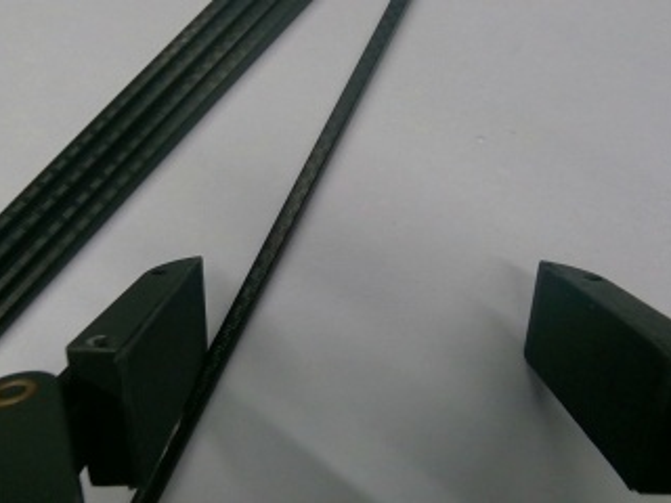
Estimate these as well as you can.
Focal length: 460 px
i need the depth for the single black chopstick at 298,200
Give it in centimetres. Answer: Roughly 12.1 cm from the viewpoint.
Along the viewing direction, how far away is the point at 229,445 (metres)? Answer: 0.099 m or so.
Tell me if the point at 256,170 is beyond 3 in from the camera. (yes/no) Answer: yes
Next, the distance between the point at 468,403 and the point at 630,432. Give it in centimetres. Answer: Best guess: 4.0 cm.
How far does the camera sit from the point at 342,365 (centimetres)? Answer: Roughly 10.6 cm from the viewpoint.
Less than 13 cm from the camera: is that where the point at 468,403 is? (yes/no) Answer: yes
